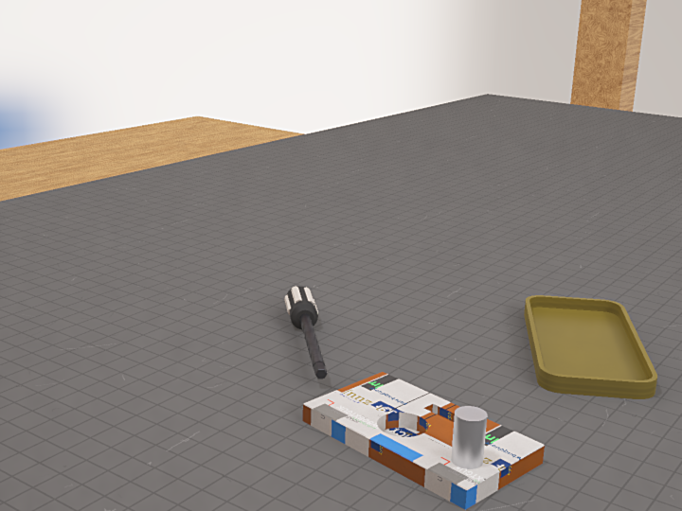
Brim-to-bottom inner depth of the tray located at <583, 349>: 0.3 in
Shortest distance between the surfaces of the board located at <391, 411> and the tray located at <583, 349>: 2.8 in
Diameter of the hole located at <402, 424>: 1.0 in
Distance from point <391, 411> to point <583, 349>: 6.5 in
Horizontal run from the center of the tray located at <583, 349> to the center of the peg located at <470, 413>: 7.4 in
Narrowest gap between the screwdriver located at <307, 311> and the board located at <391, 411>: 0.8 in
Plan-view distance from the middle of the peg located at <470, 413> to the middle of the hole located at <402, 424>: 1.7 in
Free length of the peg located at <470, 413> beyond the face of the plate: 1.0 in
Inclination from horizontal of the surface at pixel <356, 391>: 0 deg
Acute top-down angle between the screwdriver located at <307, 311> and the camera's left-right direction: 81 deg
